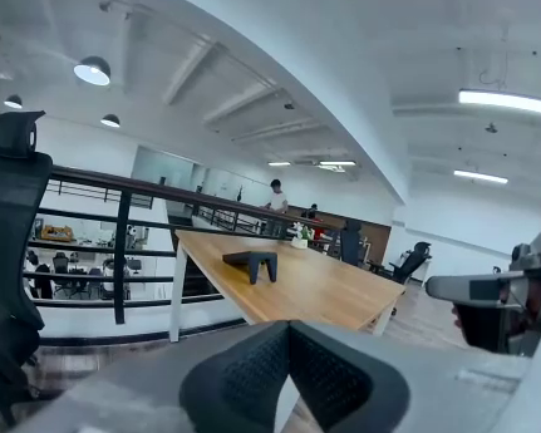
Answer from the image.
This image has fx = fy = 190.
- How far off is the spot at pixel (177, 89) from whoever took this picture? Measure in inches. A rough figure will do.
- 165 inches
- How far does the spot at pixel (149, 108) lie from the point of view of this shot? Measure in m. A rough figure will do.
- 4.69 metres
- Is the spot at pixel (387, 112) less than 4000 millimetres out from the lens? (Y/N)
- Y
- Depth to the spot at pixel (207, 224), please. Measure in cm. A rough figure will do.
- 527 centimetres
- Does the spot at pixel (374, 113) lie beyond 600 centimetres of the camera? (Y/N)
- N
